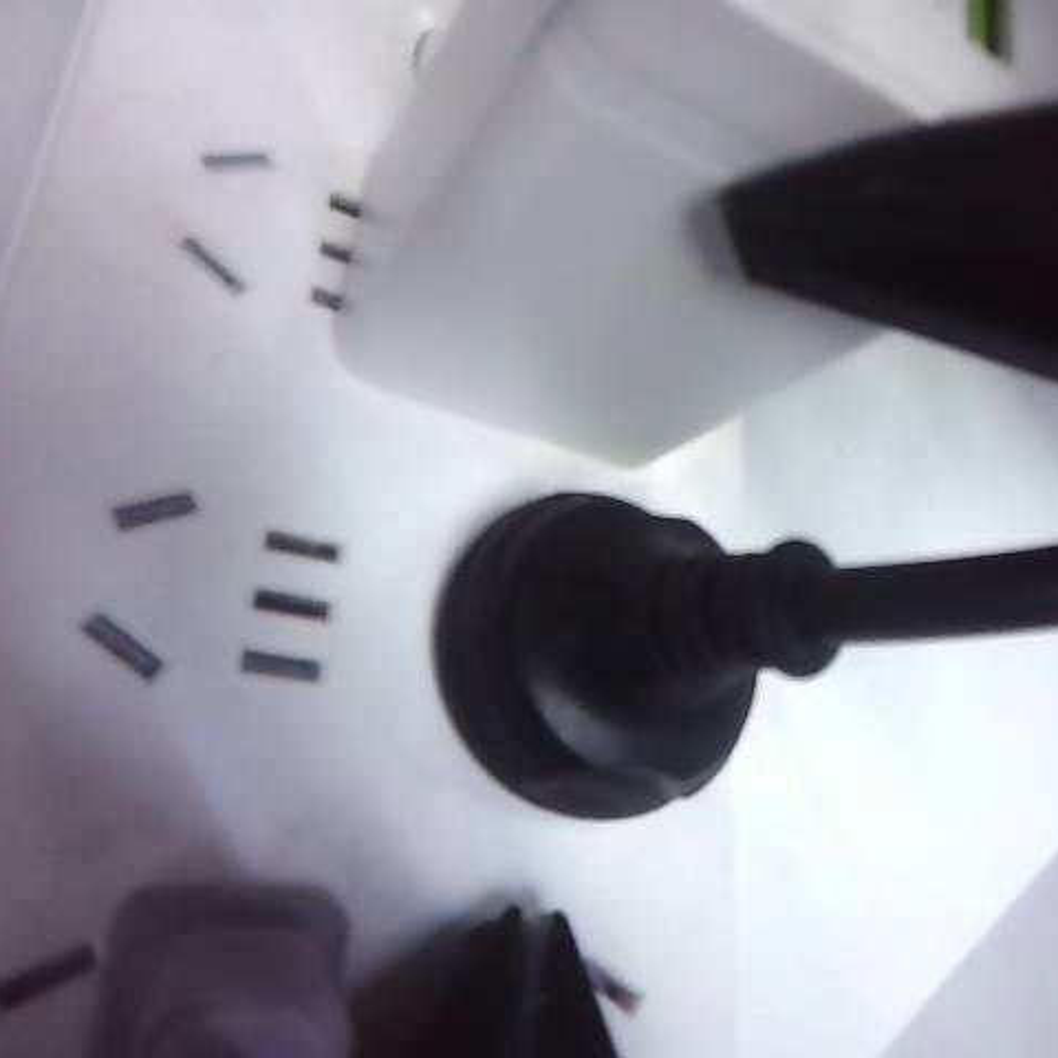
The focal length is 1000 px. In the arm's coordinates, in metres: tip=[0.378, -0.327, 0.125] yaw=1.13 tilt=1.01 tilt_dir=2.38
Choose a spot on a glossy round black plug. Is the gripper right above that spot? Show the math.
Glossy round black plug: at (578, 655)
Spot straight below the gripper: (500, 935)
Error right in the picture ≈ 0.000 m
Error up in the picture ≈ 0.025 m
Picture right, in the arm's axes = (cos(yaw), sin(yaw)) = (cos(1.13), sin(1.13)) = (0.427, 0.904)
Picture up, in the arm's axes = (-sin(yaw), cos(yaw)) = (-0.904, 0.427)
Move = error right * picture right + error up * picture up = 0.000 * (0.427, 0.904) + 0.025 * (-0.904, 0.427) = (-0.023, 0.011) m
Goal = tip + move = (0.378, -0.327) + (-0.023, 0.011) = (0.355, -0.316) m
Length of the move = sqrt((-0.023)^2 + 0.011^2) = 0.025 m
Lined up (within 0.02 m)? 0.025 >= 0.02, so no
